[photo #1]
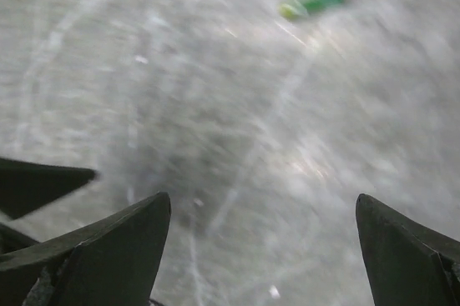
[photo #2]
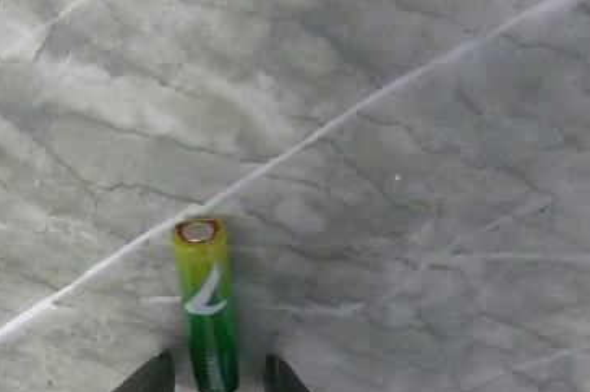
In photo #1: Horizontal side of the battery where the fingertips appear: left
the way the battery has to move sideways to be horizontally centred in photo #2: right.
